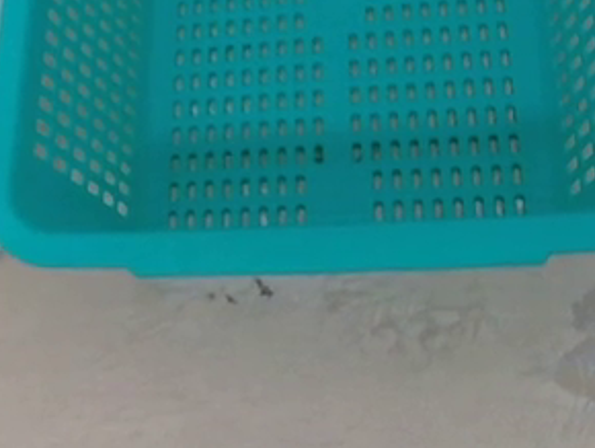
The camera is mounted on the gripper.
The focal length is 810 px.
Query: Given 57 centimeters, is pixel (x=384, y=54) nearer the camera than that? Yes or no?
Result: yes
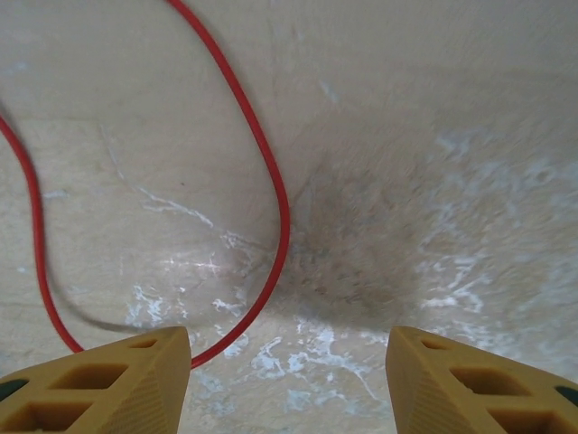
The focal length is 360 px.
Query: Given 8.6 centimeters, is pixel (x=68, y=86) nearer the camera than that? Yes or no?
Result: no
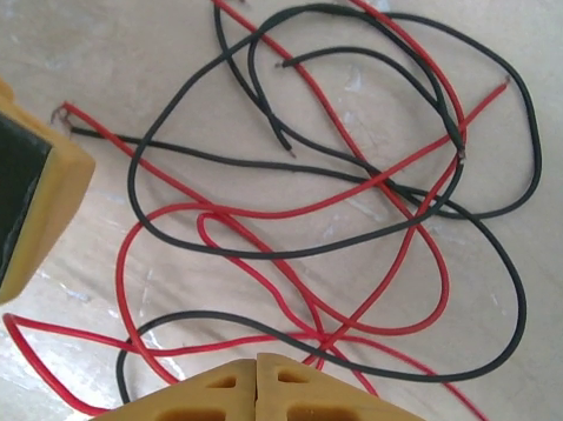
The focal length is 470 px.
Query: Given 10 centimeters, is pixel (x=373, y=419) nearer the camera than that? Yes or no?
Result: yes
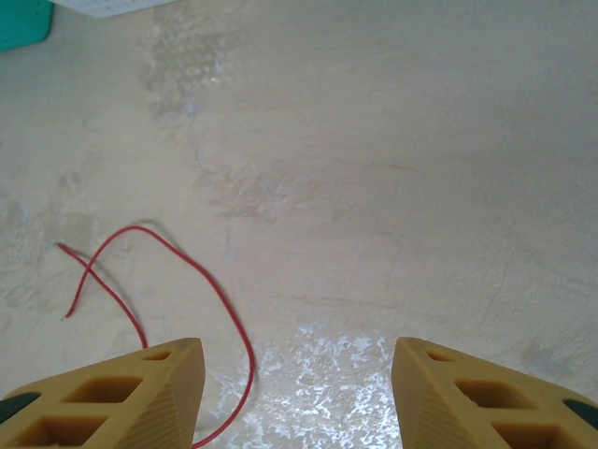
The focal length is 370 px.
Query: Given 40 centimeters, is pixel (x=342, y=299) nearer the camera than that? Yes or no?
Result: yes
